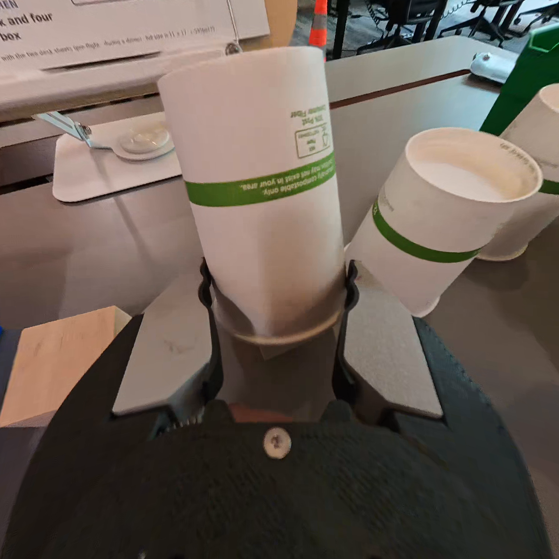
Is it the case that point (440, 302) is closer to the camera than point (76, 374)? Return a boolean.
False
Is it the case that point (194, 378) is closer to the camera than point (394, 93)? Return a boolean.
True
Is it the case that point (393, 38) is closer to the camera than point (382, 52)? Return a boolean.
False
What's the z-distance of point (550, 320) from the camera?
About 18.8 cm
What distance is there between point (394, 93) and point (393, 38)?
About 286.7 cm
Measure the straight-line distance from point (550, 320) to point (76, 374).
About 33.0 cm
